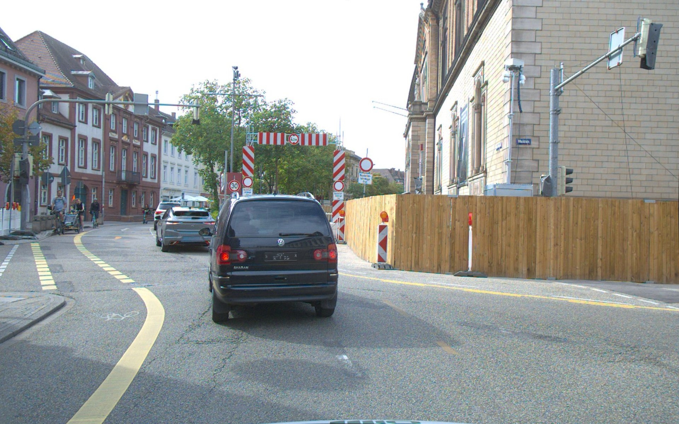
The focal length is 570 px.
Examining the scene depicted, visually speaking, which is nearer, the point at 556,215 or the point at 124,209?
the point at 556,215

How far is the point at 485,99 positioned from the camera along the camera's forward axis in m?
24.7

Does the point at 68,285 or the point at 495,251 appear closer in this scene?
the point at 68,285

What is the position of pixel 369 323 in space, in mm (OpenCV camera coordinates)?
(333, 1522, 7943)

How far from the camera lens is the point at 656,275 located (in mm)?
14468

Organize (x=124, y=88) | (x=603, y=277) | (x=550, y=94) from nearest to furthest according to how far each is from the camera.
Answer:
(x=603, y=277), (x=550, y=94), (x=124, y=88)

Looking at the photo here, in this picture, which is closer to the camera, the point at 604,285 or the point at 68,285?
the point at 68,285

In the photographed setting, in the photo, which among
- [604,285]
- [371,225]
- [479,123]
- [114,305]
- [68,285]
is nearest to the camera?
[114,305]

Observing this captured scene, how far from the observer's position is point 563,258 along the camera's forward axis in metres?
14.3

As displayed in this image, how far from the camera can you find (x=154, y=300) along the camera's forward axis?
987 cm

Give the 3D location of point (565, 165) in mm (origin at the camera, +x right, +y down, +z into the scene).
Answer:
(6889, -1279, 17838)

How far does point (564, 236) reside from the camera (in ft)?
47.7

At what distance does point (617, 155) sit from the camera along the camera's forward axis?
1970cm

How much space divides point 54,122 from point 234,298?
4508 centimetres

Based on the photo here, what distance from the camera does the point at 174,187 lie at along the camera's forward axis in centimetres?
7379

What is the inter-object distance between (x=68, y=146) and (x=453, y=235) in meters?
43.1

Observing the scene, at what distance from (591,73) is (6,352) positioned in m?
19.1

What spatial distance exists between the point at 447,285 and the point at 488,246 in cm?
324

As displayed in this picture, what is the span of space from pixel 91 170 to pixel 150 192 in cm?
1392

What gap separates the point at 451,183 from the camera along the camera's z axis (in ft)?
116

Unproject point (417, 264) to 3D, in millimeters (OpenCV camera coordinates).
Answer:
(1970, 1446, 15478)

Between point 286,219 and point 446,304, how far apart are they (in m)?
3.56

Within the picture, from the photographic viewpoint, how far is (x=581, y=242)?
47.7 feet
